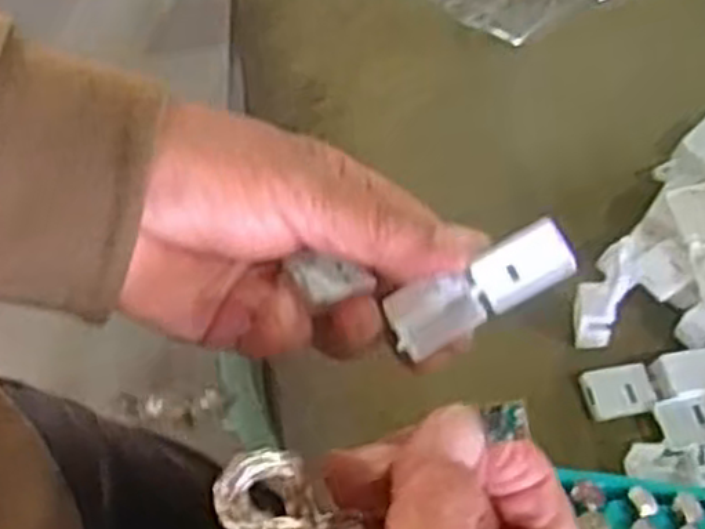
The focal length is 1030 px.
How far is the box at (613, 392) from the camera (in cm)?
40.1
